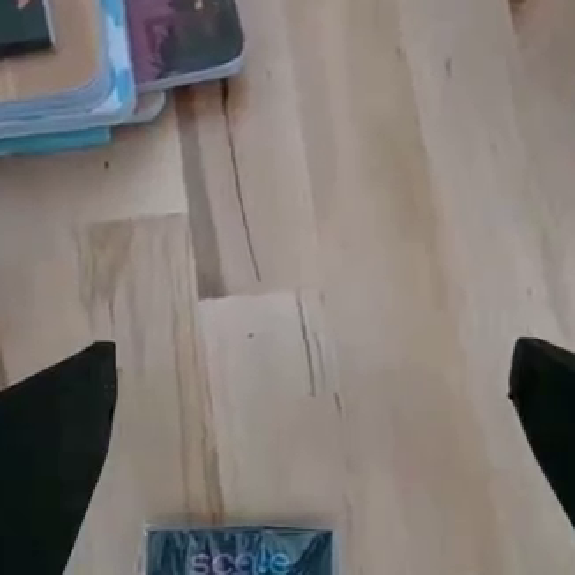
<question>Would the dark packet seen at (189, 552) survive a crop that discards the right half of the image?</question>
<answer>yes</answer>
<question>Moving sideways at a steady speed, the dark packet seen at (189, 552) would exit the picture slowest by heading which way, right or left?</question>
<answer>right</answer>
